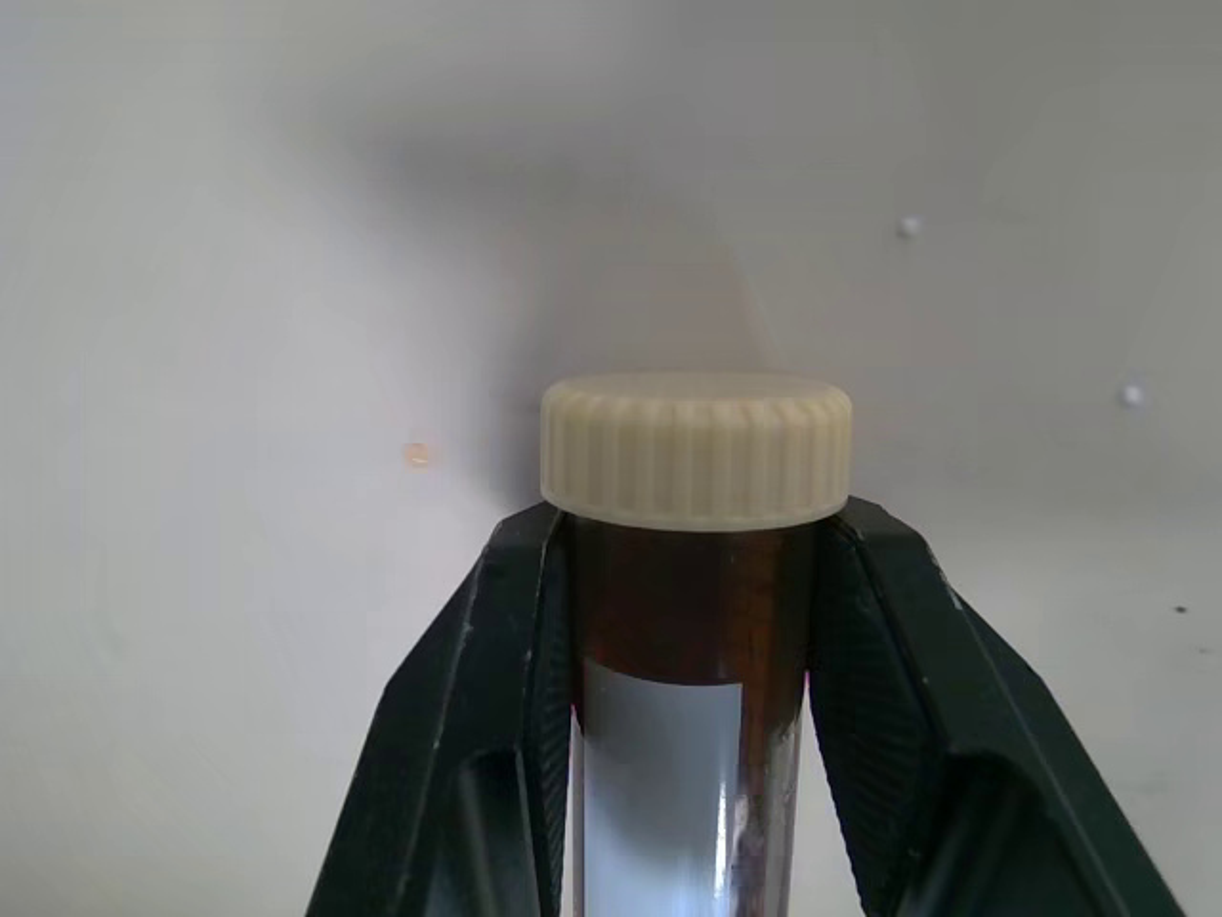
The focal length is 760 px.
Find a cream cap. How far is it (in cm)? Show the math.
Location: (646, 449)
Endpoints: (543, 451), (848, 451)
Span in pixels = 848 - 543 = 305 px
Actual span ≈ 3.2 cm
Depth = focal length × actual span / span in pixels = 760 × 3.2 / 305 = 8.0 cm
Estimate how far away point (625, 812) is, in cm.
8.5
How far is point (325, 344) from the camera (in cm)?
9.9
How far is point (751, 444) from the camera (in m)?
0.072
